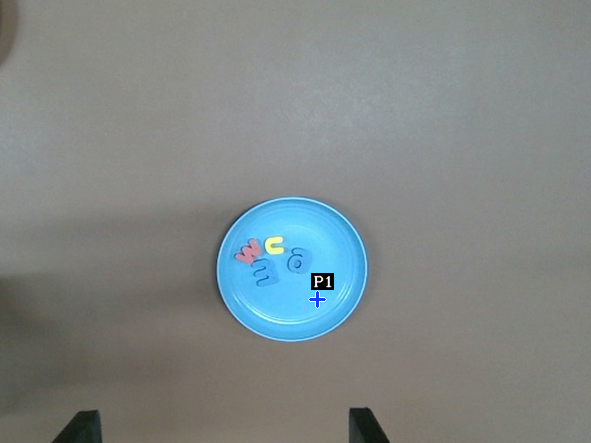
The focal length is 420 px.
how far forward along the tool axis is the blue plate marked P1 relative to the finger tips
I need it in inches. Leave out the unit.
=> 16.2
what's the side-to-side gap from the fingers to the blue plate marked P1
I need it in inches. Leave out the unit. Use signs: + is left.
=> -4.0
